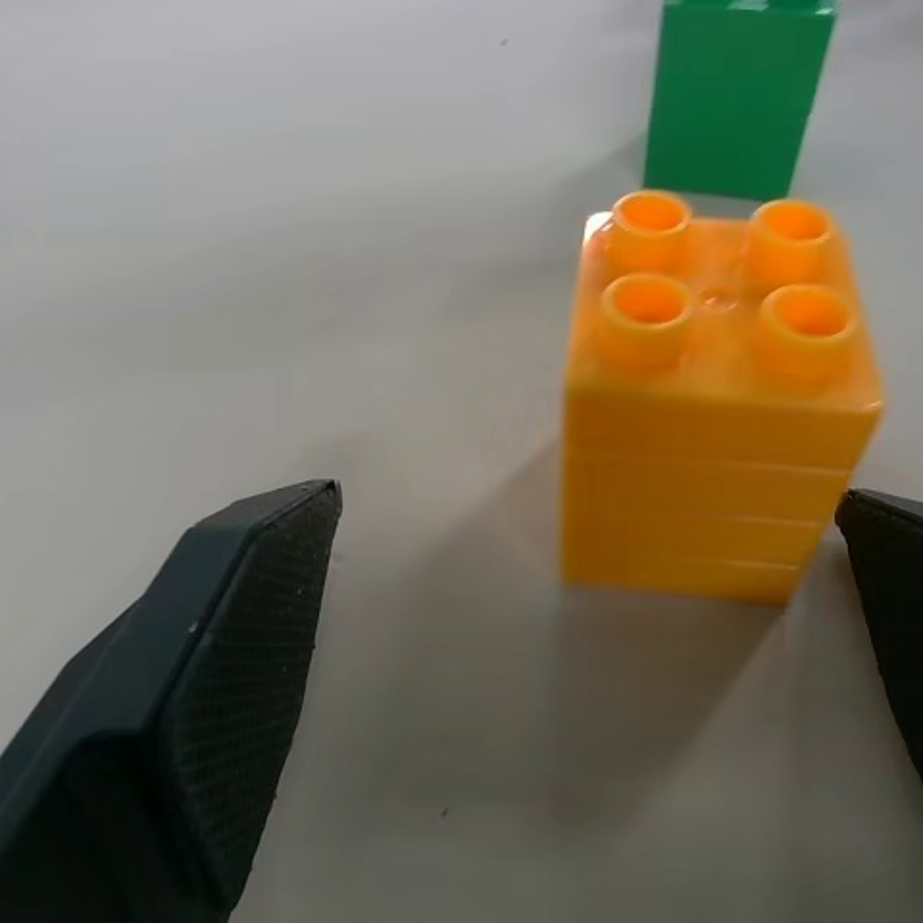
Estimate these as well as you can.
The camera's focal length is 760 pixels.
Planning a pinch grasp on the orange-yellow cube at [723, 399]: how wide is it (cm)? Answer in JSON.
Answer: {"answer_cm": 3.1}
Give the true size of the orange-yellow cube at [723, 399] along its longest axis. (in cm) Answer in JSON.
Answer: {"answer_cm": 4.8}
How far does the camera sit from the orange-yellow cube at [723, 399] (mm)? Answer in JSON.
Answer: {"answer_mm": 77}
